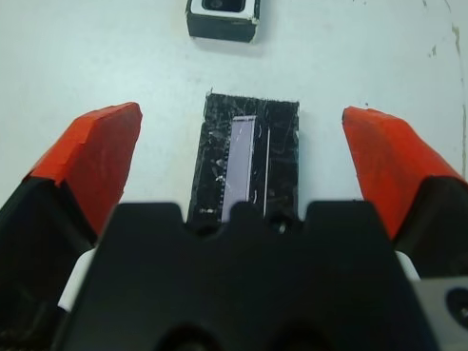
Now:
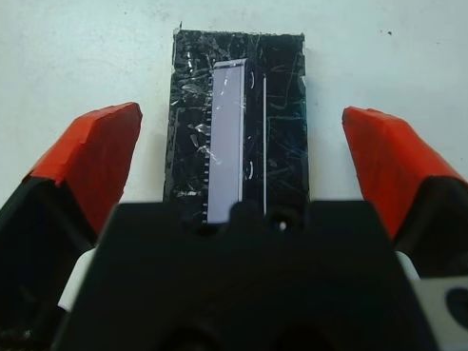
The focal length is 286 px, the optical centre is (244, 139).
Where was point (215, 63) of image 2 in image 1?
[234, 117]
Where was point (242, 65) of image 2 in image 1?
[253, 120]
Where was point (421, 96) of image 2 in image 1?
hidden
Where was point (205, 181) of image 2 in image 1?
[221, 202]
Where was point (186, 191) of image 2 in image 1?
[206, 209]
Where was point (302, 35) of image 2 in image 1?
[297, 102]
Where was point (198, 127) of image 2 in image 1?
[218, 162]
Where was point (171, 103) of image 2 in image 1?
[200, 143]
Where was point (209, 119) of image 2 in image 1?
[227, 157]
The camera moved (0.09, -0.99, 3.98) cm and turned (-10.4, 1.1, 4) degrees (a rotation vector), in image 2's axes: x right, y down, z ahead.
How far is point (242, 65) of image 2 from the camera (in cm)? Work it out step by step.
In image 1: (253, 120)
Lens distortion: small
With the camera's turn undone = (253, 120) rotated by (10.4, -1.1, -4) degrees = (244, 66)
Shift in x = 244 - 242 = 2 px, too small to triangulate
Depth by eye ≈ 11.5 cm
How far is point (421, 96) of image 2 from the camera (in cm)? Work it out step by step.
In image 1: hidden, so can't triangulate
Depth by eye ≈ 14.5 cm
